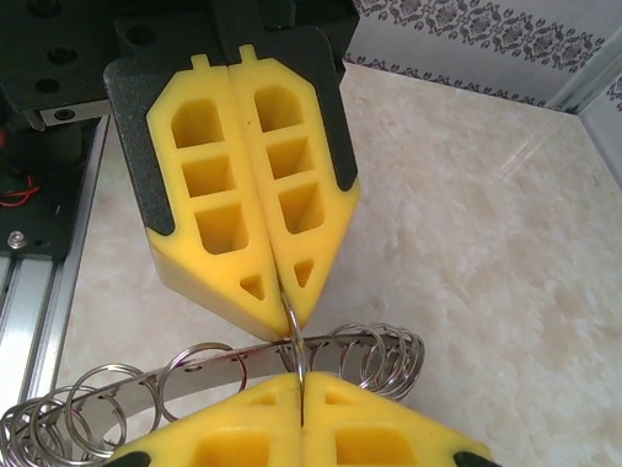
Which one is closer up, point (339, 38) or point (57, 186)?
point (339, 38)
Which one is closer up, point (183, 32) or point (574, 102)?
point (183, 32)
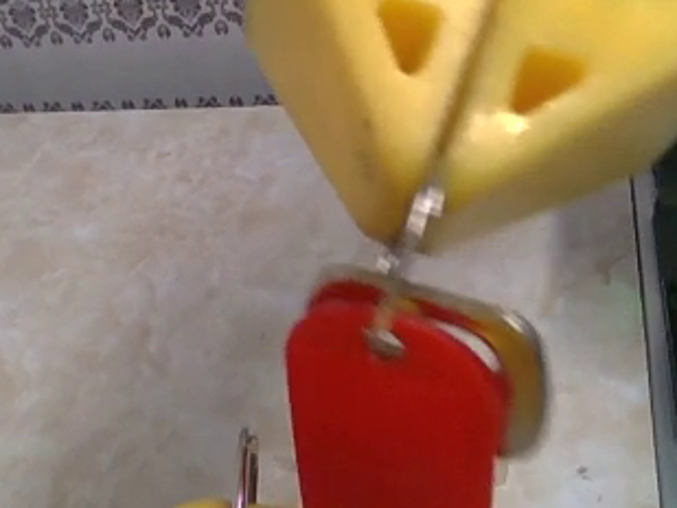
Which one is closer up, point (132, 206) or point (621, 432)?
point (621, 432)
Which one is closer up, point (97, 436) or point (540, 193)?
point (540, 193)
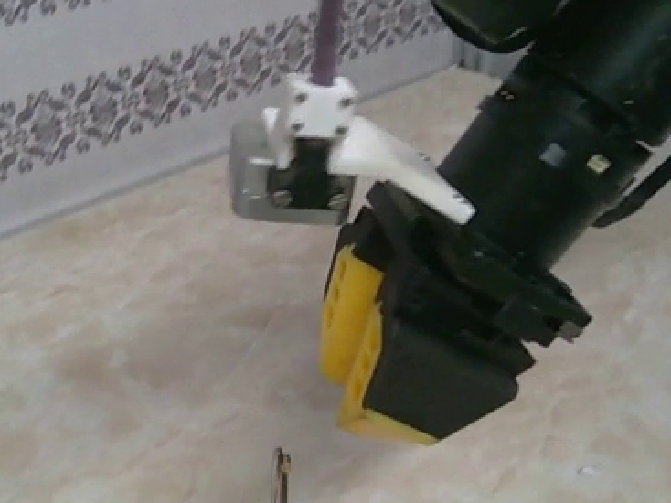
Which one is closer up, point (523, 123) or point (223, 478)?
point (523, 123)
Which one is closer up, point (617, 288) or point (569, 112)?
point (569, 112)
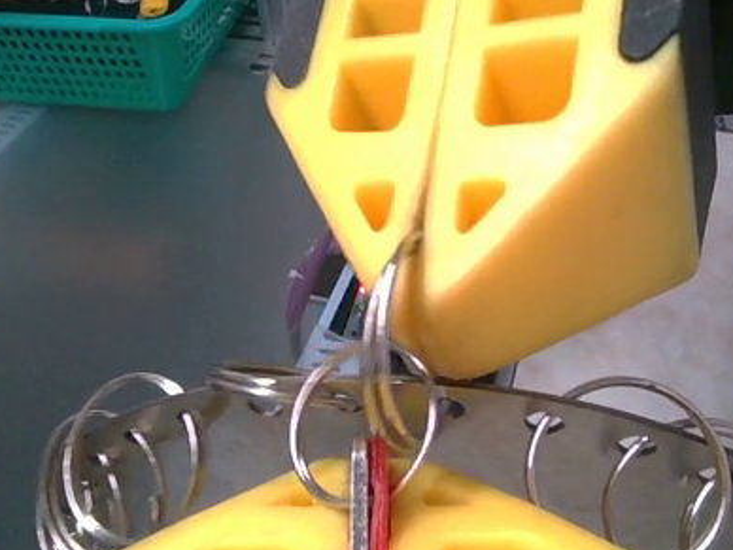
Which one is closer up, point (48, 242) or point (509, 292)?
point (509, 292)
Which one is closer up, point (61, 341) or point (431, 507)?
point (431, 507)
